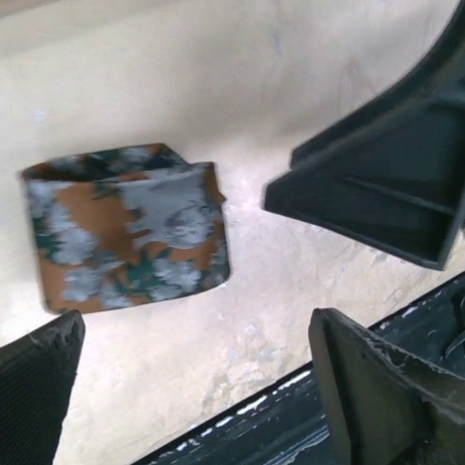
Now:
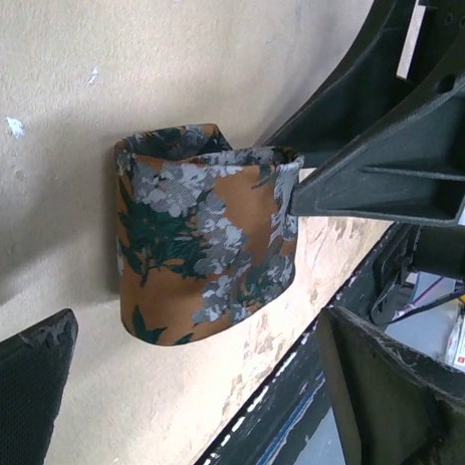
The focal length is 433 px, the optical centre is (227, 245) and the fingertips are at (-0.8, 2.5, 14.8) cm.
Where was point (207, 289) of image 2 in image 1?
[68, 276]
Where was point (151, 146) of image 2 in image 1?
[87, 165]
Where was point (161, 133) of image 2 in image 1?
[100, 153]
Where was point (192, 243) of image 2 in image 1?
[46, 239]
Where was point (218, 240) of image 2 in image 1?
[70, 238]
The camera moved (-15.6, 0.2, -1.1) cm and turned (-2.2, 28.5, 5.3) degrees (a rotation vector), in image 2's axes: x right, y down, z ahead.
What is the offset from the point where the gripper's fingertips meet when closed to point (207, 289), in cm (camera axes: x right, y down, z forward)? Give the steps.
Same point in image 1: (68, 276)
Lens distortion: small
Without the rotation = (68, 276) rotated by (2.2, -28.5, -5.3) degrees = (-258, 302)
Disparity in x = -258 − 207 = -465 px
Pixels from centre = -258 − 227 = -485 px
Depth = (focal length × move right − pixels from centre × move ahead) ÷ disparity = (433 × (-15.6) − (-485) × (-1.1)) ÷ (-465) = (-6754.8 − 533.5) ÷ (-465) = -7288.3 ÷ (-465) = 15.7 cm
Right of the camera = (x − centre x) × depth ÷ focal length = (207 − 227) × 15.7 ÷ 433 = -0.7 cm
Down from the camera = (y − centre y) × depth ÷ focal length = (289 − 245) × 15.7 ÷ 433 = 1.6 cm
Offset = (right, down, depth) − fingertips = (-0.7, 1.6, 15.7) − (-0.8, 2.5, 14.8) = (0.1, -0.9, 0.9) cm
Between the fingers? maybe
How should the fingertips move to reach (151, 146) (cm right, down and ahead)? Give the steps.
Same point in image 1: (87, 165)
Lens distortion: small
Without the rotation = (87, 165) rotated by (2.2, -28.5, -5.3) degrees = (-243, 144)
Disparity in x = -243 − 151 = -394 px
Pixels from centre = -243 − 227 = -470 px
Depth = (focal length × move right − pixels from centre × move ahead) ÷ disparity = (433 × (-15.6) − (-470) × (-1.1)) ÷ (-394) = (-6754.8 − 517) ÷ (-394) = -7271.8 ÷ (-394) = 18.5 cm
Right of the camera = (x − centre x) × depth ÷ focal length = (151 − 227) × 18.5 ÷ 433 = -3.2 cm
Down from the camera = (y − centre y) × depth ÷ focal length = (146 − 245) × 18.5 ÷ 433 = -4.2 cm
Offset = (right, down, depth) − fingertips = (-3.2, -4.2, 18.5) − (-0.8, 2.5, 14.8) = (-2.4, -6.7, 3.7) cm
Between the fingers? no
